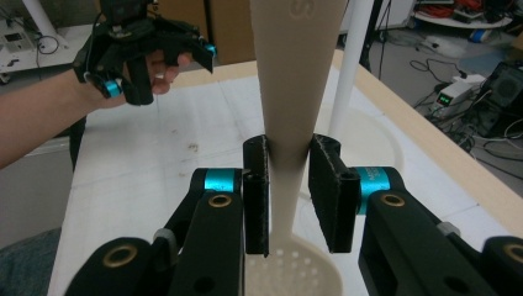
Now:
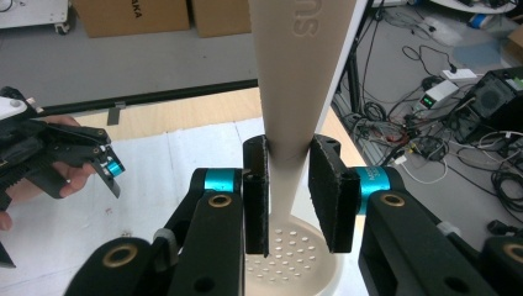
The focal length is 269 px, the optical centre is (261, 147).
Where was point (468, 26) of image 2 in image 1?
[469, 41]
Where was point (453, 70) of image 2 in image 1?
[463, 76]
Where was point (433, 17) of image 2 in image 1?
[434, 36]
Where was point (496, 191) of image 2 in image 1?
out of view
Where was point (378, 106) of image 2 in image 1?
hidden
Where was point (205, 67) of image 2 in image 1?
hidden
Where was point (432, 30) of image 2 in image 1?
[435, 46]
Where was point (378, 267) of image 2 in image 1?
on the gripper
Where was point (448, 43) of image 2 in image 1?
[453, 56]
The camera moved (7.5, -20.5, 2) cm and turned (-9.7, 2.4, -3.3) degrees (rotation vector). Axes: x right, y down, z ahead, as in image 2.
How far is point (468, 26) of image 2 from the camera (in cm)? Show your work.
In image 1: (469, 41)
Lens distortion: small
With the camera's turn undone = (469, 41) rotated by (9.7, -2.4, 3.3) degrees = (475, 2)
Disparity in y = 2 - 26 = -24 px
Pixels from centre = 2 - 147 = -145 px
Depth = (focal length * move down - pixels from centre * move ahead) / disparity = (269 * (-20.5) - (-145) * 2) / (-24) = (-5514.5 - (-290)) / (-24) = -5224.5 / (-24) = 217.7 cm
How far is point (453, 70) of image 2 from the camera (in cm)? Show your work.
In image 1: (463, 76)
Lens distortion: small
With the camera's turn undone = (463, 76) rotated by (9.7, -2.4, 3.3) degrees = (462, 40)
Disparity in y = 40 - 70 = -30 px
Pixels from centre = 40 - 147 = -107 px
Depth = (focal length * move down - pixels from centre * move ahead) / disparity = (269 * (-20.5) - (-107) * 2) / (-30) = (-5514.5 - (-214)) / (-30) = -5300.5 / (-30) = 176.7 cm
